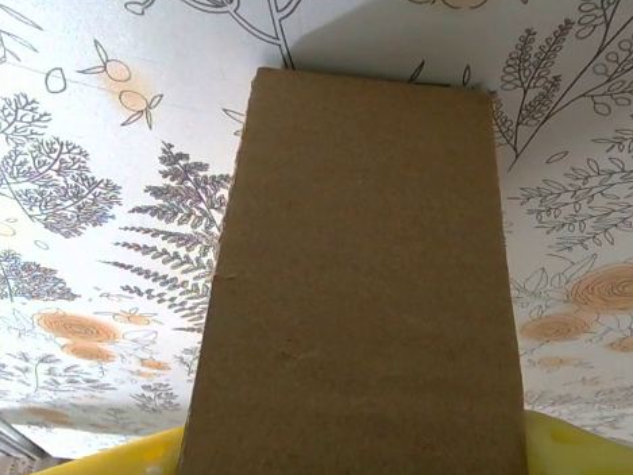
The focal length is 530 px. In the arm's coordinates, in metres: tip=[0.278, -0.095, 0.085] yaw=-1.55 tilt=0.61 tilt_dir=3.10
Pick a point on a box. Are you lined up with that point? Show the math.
Box: pixel (362, 305)
Spot straight below the gripper: (357, 133)
Gap right in the picture ≈ 0.002 m
Gap up in the picture ≈ 0.020 m, after correcting for the viewing angle (in raw pixels, the point is below the landing spot)
Picture right, in the arm's axes = (cos(yaw), sin(yaw)) = (cos(-1.55), sin(-1.55)) = (0.021, -1.000)
Picture up, in the arm's axes = (-sin(yaw), cos(yaw)) = (1.000, 0.021)
Move = gap right × picture right + gap up × picture up = 0.002 × (0.021, -1.000) + 0.020 × (1.000, 0.021) = (0.020, -0.002) m
Goal = tip + move = (0.278, -0.095) + (0.020, -0.002) = (0.298, -0.097) m
Distance to move = √(0.020² + (-0.002)²) = 0.02010 m
Lined up (within 0.02 m)? 0.02010 ≥ 0.02, so no
